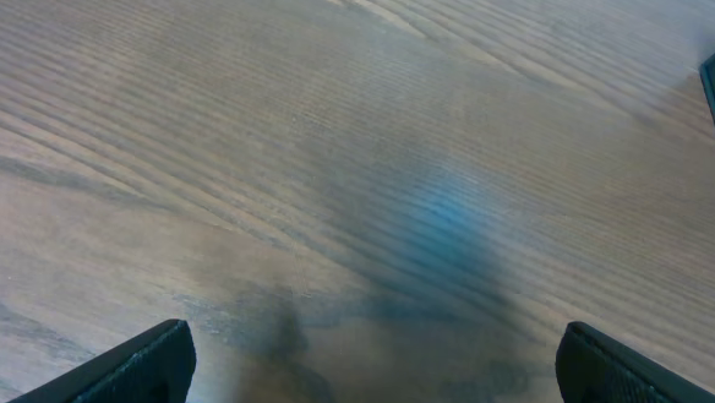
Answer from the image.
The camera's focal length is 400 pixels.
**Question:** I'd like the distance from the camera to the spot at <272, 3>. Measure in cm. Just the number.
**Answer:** 26.7

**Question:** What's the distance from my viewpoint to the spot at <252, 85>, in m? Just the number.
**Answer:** 0.232

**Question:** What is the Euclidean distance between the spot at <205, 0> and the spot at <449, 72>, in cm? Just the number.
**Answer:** 16.5

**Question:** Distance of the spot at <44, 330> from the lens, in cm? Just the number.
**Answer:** 15.9

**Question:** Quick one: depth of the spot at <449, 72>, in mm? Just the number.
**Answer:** 264

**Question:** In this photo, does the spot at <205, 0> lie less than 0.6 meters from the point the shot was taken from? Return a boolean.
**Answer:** True

